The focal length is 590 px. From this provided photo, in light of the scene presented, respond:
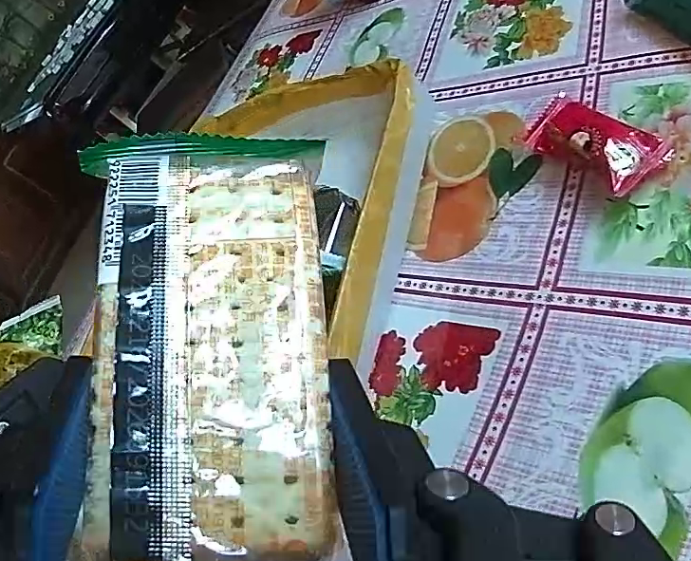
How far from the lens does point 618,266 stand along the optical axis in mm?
204

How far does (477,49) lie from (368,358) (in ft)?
0.630

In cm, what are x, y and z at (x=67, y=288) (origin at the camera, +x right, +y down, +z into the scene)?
(-129.0, 5.3, 252.3)

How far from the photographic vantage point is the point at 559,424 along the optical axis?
7.47 inches

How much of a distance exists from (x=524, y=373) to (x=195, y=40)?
1750 millimetres

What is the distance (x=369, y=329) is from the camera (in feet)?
0.825

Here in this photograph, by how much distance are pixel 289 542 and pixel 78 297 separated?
2549mm

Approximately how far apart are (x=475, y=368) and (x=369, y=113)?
0.179 m

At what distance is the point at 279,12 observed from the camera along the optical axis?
0.528m

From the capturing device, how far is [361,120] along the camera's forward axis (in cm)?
34.4

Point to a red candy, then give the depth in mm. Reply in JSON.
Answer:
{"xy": [601, 144], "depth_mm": 213}

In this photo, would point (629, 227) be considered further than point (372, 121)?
No

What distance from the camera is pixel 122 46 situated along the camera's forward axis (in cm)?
155.3

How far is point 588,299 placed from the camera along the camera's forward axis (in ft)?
0.678

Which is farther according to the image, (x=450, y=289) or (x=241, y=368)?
(x=450, y=289)

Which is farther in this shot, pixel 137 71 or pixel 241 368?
pixel 137 71

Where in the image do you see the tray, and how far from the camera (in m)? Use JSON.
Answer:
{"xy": [392, 140], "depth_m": 0.276}

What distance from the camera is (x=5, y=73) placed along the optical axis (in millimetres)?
2559

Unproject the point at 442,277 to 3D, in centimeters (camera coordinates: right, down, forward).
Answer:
(4.4, -0.1, 25.9)
